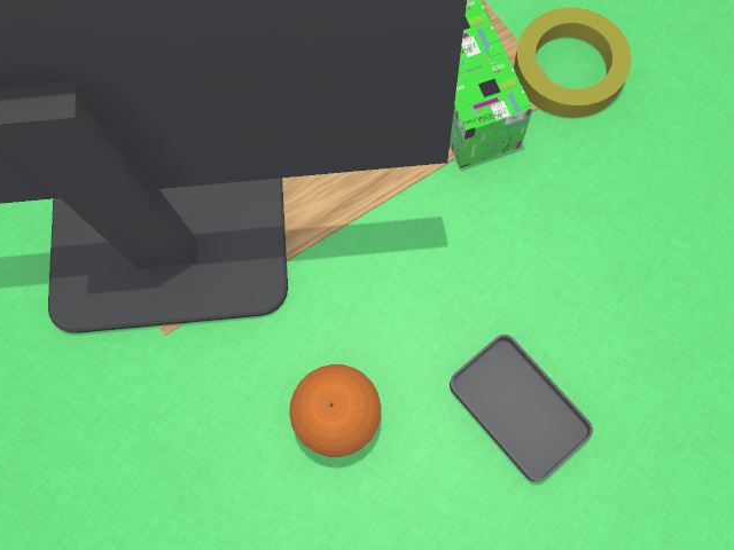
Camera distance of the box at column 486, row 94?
It's roughly 67.1 cm from the lens.
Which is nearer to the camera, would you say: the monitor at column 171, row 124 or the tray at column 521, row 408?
That would be the monitor.
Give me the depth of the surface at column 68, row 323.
Depth: 69.4 cm.
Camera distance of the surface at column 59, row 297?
I'd say 70.2 cm.
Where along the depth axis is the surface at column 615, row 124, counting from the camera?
Approximately 74.1 cm.
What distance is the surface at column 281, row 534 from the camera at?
Maybe 64.1 cm.
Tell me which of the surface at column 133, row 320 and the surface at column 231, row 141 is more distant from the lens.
That's the surface at column 133, row 320.
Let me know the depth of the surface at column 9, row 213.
74.3 cm or so.
